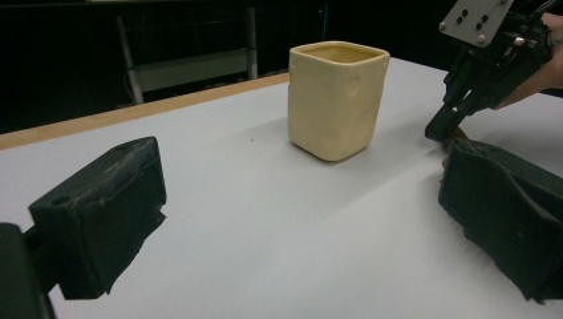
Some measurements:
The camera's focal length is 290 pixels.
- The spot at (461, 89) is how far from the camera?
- About 31.1 centimetres.
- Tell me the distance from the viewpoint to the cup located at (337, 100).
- 26.9 centimetres from the camera.
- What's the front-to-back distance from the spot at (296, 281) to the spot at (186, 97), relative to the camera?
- Depth difference is 31.2 centimetres.
